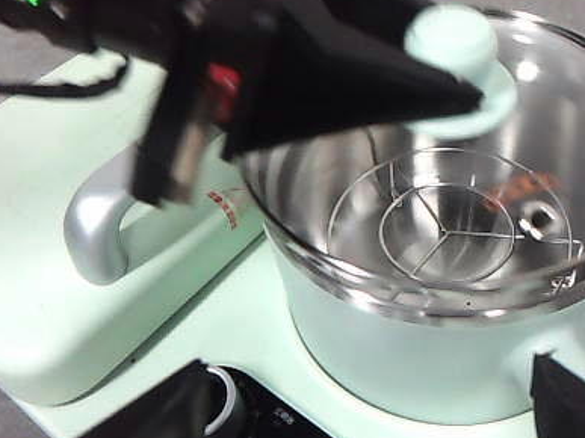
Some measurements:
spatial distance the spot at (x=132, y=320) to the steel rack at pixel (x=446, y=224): 14.6 cm
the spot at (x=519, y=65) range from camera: 28.5 cm
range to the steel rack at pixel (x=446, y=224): 30.7 cm
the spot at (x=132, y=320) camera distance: 30.6 cm
